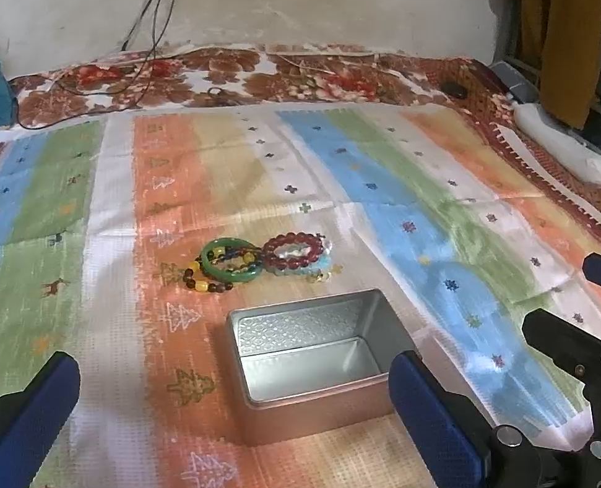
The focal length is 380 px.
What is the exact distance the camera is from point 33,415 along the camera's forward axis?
6.9 cm

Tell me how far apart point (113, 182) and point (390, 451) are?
51.6 centimetres

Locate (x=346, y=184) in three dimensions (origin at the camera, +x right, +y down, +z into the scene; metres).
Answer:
(0.076, -0.095, 0.604)

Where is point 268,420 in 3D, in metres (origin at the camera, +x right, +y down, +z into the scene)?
(-0.019, 0.125, 0.249)

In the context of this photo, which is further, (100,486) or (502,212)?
(502,212)

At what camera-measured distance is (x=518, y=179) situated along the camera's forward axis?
764 millimetres

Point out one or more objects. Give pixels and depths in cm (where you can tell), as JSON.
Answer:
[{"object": "green bangle", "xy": [231, 260]}, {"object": "striped cloth", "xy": [30, 238], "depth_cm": 40.8}, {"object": "red bead bracelet", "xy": [295, 250]}, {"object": "darker mixed-bead strand", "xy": [208, 282]}, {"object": "metal tin", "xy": [305, 368], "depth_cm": 33.1}]

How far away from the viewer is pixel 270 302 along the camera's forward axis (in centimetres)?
40.3

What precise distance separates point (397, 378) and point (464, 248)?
463 millimetres

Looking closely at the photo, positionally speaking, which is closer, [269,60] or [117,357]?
[117,357]

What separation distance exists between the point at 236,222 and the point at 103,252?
0.176m

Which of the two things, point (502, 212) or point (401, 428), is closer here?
point (401, 428)

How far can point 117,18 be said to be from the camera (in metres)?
0.850

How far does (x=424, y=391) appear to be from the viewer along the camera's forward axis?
0.302 feet

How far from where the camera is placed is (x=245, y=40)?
3.353 ft

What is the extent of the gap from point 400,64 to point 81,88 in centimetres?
97.3

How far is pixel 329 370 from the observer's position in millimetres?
333

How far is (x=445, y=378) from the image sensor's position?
0.331 m
